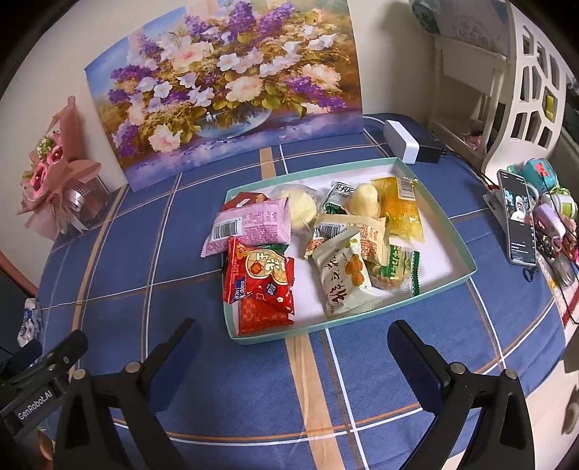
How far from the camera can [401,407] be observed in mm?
162

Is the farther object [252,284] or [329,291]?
[329,291]

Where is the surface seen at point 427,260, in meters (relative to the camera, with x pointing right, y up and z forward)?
(0.169, -0.008, 0.244)

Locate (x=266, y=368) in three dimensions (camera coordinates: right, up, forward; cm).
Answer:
(-2.7, -11.8, 20.8)

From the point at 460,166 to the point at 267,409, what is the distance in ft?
1.754

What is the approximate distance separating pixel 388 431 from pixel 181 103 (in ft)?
1.993

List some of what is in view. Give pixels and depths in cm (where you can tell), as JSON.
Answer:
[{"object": "painting", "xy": [223, 86], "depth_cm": 33.1}, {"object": "bouquet", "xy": [54, 181]}, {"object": "counter", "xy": [145, 259], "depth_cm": 31.7}, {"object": "phone", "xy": [518, 216]}]

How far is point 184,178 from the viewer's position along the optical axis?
432 mm

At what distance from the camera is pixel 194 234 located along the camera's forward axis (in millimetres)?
328

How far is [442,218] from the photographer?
0.818 ft

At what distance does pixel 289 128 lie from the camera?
41.6 centimetres

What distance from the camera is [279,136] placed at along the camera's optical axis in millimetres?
427

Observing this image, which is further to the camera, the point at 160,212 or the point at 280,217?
the point at 160,212

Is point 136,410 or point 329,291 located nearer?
point 136,410

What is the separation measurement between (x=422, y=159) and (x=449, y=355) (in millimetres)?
349

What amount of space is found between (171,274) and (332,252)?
228 millimetres

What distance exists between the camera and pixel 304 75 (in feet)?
1.093

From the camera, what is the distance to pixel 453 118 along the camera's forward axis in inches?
17.98
